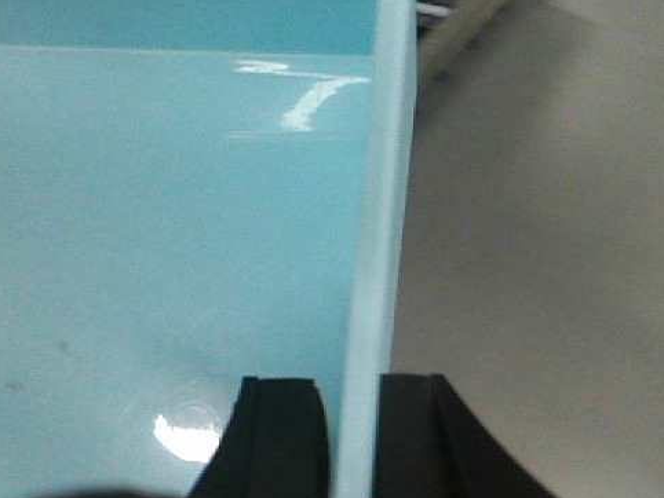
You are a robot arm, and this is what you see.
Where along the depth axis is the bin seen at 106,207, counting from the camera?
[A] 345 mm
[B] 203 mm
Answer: [B] 203 mm
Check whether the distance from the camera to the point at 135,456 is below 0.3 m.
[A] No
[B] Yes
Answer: [B] Yes
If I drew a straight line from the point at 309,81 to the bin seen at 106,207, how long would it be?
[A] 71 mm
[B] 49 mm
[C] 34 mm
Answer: [A] 71 mm
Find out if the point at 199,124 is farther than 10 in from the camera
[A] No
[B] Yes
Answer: [A] No
